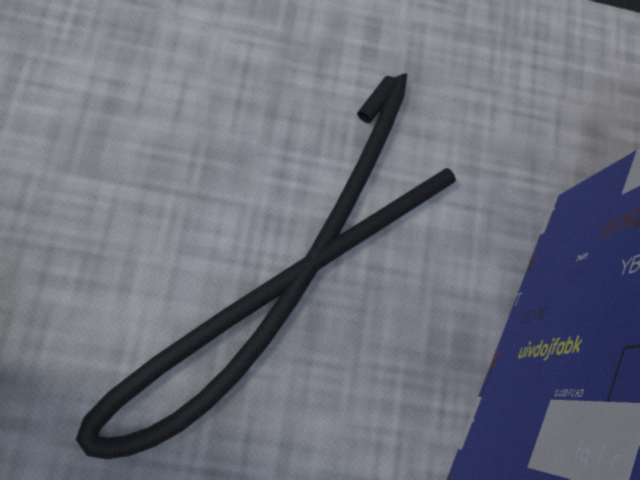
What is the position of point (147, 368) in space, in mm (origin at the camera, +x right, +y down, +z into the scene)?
(-53, 40, 182)

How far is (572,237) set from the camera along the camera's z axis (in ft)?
0.627

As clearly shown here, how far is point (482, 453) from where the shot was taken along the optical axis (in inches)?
6.98

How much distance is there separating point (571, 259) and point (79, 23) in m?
0.187

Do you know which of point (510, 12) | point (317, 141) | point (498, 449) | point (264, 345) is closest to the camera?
point (498, 449)

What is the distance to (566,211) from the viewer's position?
0.675 ft

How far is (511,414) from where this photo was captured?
6.77 inches

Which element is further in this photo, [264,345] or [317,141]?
[317,141]

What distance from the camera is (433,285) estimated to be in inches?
8.22

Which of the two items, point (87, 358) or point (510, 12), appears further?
point (510, 12)

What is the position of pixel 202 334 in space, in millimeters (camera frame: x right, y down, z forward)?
(-37, 30, 187)

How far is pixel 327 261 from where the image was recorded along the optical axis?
0.200m

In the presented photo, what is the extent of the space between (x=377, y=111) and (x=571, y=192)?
75mm

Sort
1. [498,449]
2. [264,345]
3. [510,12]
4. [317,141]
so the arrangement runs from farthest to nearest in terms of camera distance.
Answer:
[510,12] → [317,141] → [264,345] → [498,449]

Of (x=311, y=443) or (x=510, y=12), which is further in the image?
(x=510, y=12)

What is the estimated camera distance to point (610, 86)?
0.789ft

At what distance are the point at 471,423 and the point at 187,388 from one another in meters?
0.094

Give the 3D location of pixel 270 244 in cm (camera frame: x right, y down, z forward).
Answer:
(-1.7, 0.2, 20.4)

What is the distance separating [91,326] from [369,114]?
120 millimetres

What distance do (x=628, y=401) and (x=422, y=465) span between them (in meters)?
0.085

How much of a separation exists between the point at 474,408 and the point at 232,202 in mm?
108

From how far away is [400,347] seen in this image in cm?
20.2

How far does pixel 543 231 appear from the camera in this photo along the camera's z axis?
217 mm
